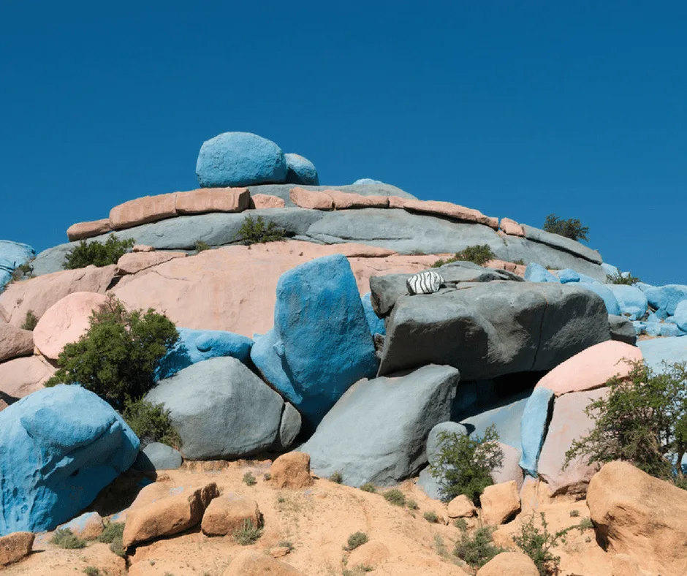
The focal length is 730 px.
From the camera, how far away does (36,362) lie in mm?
16938

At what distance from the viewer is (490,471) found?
11367mm

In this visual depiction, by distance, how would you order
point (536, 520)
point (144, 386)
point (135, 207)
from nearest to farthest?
1. point (536, 520)
2. point (144, 386)
3. point (135, 207)

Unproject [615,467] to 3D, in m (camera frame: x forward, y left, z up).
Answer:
(8.44, -3.16, -2.09)

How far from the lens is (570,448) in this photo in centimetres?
1071

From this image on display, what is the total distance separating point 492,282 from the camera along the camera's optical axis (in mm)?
14578

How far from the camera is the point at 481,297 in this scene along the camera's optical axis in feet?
45.0

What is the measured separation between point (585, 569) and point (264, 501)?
15.3 feet

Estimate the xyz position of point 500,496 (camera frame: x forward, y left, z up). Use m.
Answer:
(10.35, -2.25, -2.98)

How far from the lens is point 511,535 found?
9.51m

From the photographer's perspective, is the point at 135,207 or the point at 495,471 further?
the point at 135,207

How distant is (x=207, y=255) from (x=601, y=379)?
13.3 m

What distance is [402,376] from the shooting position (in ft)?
44.2

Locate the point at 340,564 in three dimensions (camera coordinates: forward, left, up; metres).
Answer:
(9.01, 0.04, -3.43)

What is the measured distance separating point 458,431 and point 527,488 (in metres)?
1.53

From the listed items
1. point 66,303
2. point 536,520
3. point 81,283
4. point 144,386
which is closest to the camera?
point 536,520

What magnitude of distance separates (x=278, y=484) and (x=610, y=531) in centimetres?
517

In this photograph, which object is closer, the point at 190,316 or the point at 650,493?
the point at 650,493

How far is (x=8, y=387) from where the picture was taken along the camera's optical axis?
1639cm

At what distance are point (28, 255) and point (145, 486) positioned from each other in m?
19.6

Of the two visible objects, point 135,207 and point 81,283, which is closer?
point 81,283

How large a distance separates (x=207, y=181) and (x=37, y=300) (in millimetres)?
9554

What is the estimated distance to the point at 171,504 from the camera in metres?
9.48
